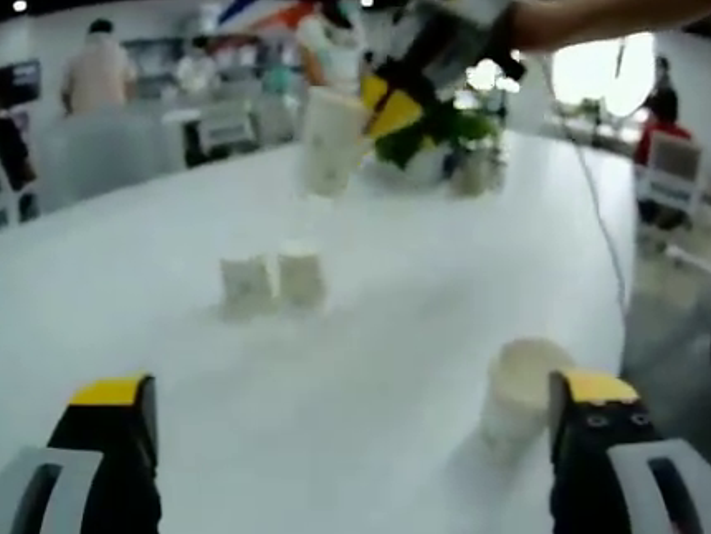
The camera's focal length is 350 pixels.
What depth would a depth sensor at the camera report for the spot at (632, 177)? Use mm. Tell me briefly.
1093 millimetres, roughly.
Under 8000 millimetres from the camera, the spot at (275, 33)? Answer yes or no.
yes
How much distance separates the camera from the single cup at pixel (520, 392)? Use mm. Tell me briefly.
About 216 millimetres.
Let me check the distance from the single cup at pixel (520, 392) to the table at pixel (324, 400). Use mm. Tell me briefly.
It's about 188 millimetres.
How far back from the lens is the table at pixel (324, 400)? Use mm. Tell me briefly.
The camera is 330 millimetres from the table at pixel (324, 400).
Estimate how far from the lens the spot at (425, 348) is. Use mm. Tell me briefly.
That's 394 millimetres.
